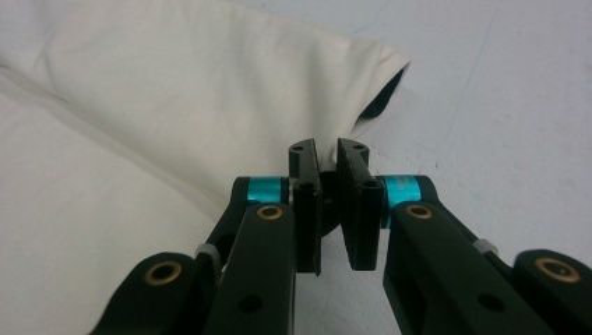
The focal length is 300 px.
So how far away from us is the cloth at <173, 90> in this picture?
1. 54.5 centimetres 2. 36.6 centimetres 3. 16.5 centimetres 4. 24.6 centimetres
-> 3
Tell me: the spot at pixel <288, 177> or the spot at pixel <508, 95>, which is nearer the camera?
1. the spot at pixel <508, 95> 2. the spot at pixel <288, 177>
-> 2
Is the distance from the camera to the spot at pixel <408, 134> smaller than the distance from the camera to the spot at pixel <161, 232>?
1. Yes 2. No
-> 2
the depth at the spot at pixel <528, 168>?
1. 14.5 centimetres 2. 24.1 centimetres
-> 1
What's the camera depth reading for the spot at pixel <122, 117>?
1. 15.6 centimetres 2. 10.2 centimetres
-> 1
I'm checking: the spot at pixel <411, 318> further than 4 centimetres from the camera?
1. No 2. Yes
-> 2
